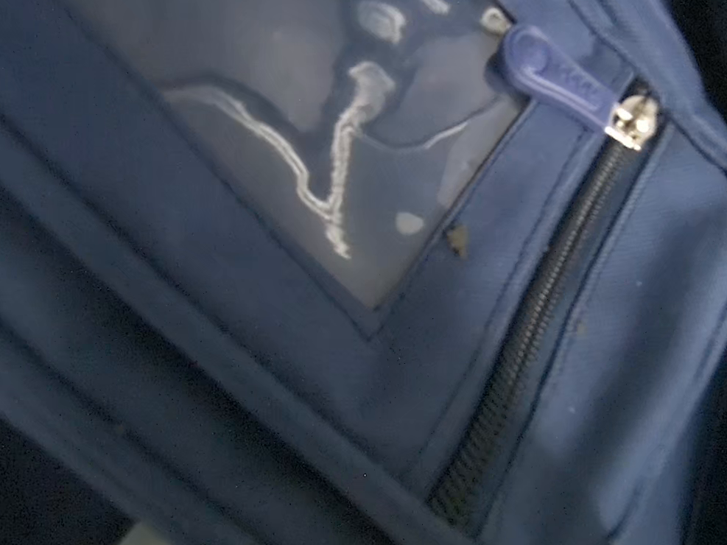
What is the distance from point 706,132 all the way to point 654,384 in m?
0.07

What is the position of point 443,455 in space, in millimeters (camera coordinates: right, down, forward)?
(14, 30, 84)

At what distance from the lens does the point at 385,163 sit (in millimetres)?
91

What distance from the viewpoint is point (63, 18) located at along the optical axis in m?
0.07

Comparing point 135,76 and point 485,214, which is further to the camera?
point 485,214

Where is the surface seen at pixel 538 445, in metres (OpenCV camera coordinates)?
(0.032, 0.030, 0.088)

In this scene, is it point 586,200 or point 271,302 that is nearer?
point 271,302

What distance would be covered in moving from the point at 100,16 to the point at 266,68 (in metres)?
0.02

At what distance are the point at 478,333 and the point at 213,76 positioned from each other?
0.06 m

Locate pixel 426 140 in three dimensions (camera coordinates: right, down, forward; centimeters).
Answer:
(1.2, -2.3, 9.5)

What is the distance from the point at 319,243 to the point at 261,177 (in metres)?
0.01

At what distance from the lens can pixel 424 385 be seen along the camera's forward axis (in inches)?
3.42

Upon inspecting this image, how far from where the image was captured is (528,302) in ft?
0.32

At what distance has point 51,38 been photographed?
69 millimetres

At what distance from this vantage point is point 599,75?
114 millimetres

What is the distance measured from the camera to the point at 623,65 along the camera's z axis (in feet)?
0.39

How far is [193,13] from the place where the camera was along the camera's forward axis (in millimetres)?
78

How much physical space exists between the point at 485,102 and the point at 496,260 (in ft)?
0.10

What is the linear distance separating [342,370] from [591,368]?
50 mm

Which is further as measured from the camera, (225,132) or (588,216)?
(588,216)

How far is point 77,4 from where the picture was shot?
7.1 cm
